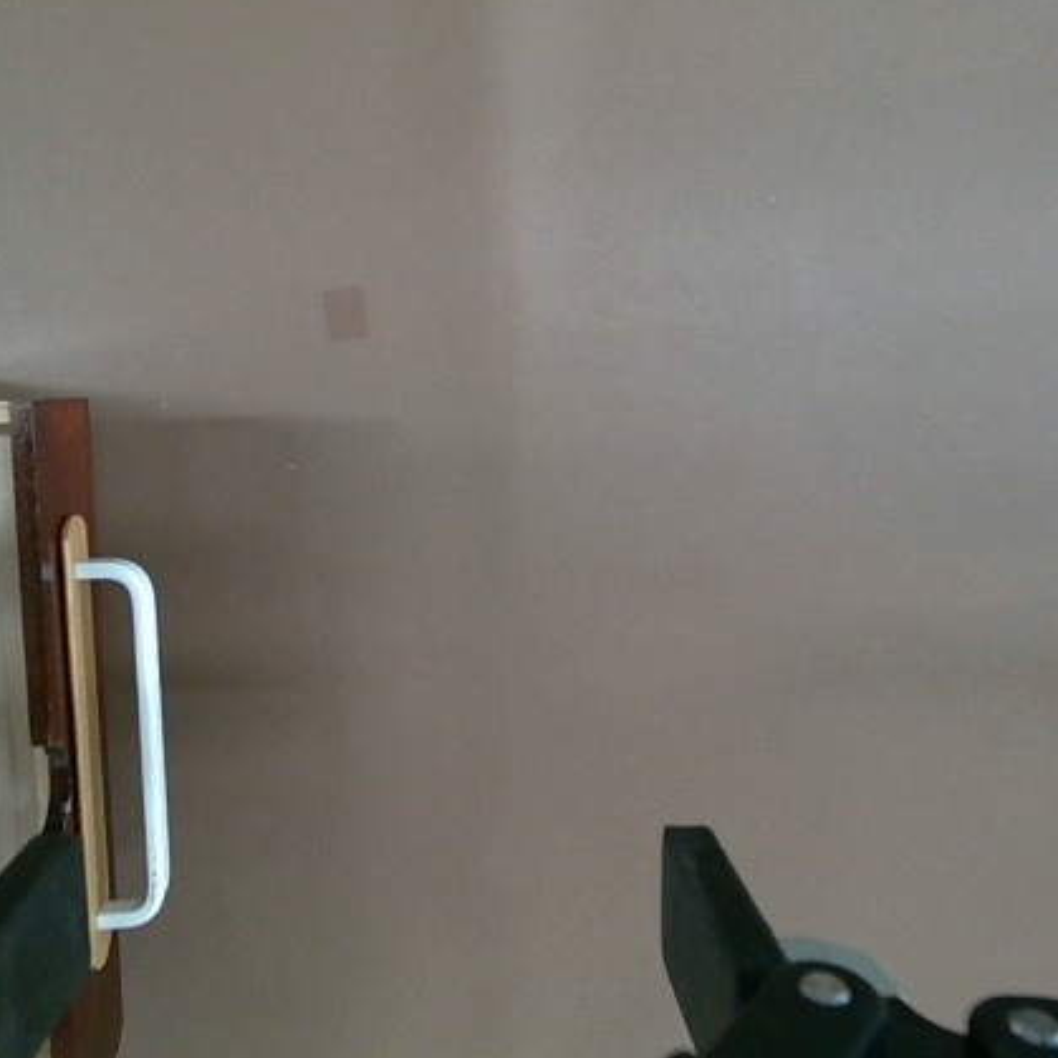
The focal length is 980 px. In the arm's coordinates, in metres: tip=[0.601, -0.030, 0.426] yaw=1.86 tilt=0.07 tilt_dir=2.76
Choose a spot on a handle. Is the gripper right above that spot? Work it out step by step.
Handle: at (150, 736)
Spot straight below the gripper: (384, 495)
Offset right in the picture ≈ -0.105 m
Offset up in the picture ≈ -0.088 m
Picture right, in the arm's axes = (cos(yaw), sin(yaw)) = (cos(1.86), sin(1.86)) = (-0.285, 0.958)
Picture up, in the arm's axes = (-sin(yaw), cos(yaw)) = (-0.958, -0.285)
Move = offset right × picture right + offset up × picture up = -0.105 × (-0.285, 0.958) + (-0.088) × (-0.958, -0.285) = (0.114, -0.076) m
Goal = tip + move = (0.601, -0.030) + (0.114, -0.076) = (0.715, -0.106) m
Distance to move = √(0.114² + (-0.076)²) = 0.137 m
Lined up (within 0.02 m)? 0.137 ≥ 0.02, so no
